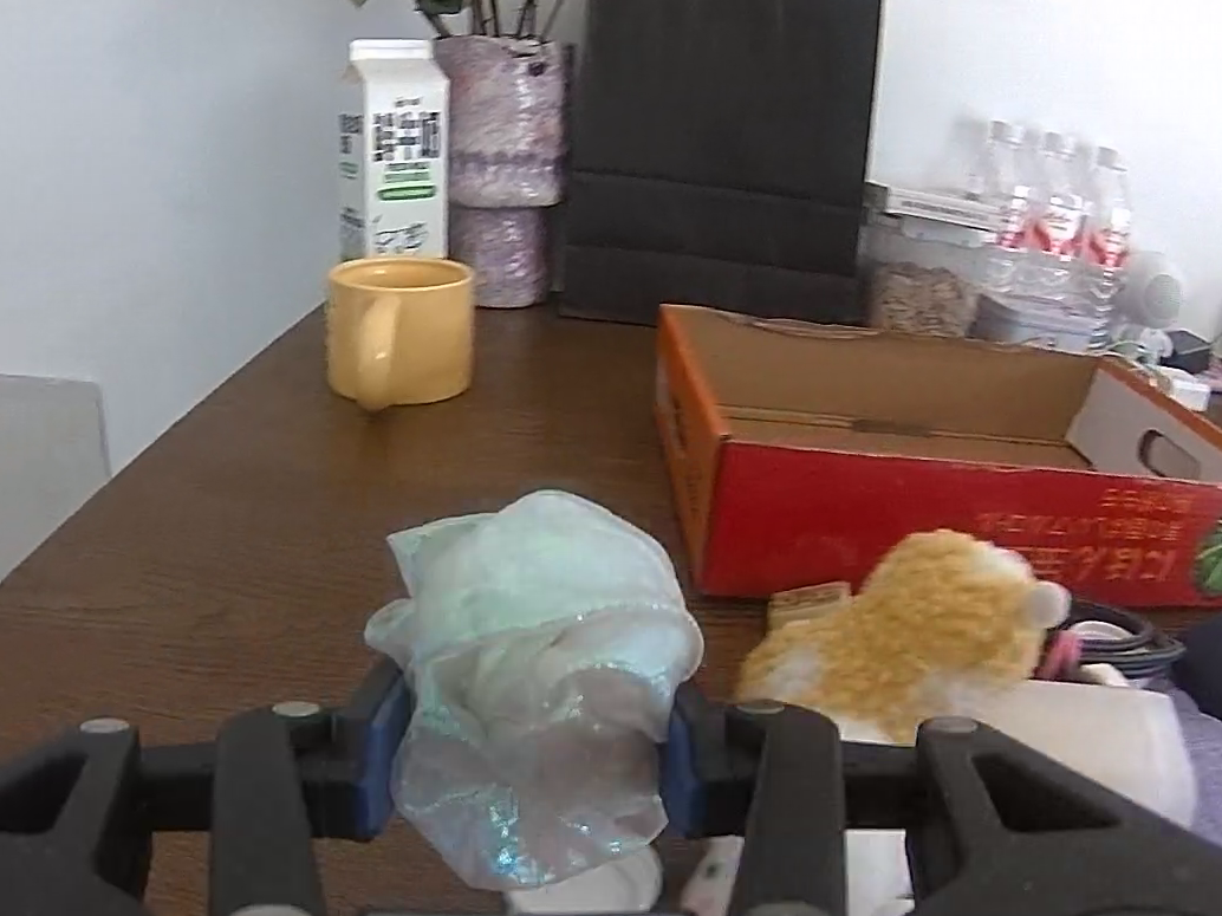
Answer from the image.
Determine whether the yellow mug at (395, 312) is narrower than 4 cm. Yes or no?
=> No.
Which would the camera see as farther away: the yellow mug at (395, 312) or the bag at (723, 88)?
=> The bag.
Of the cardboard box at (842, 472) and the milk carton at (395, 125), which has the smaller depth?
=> The cardboard box.
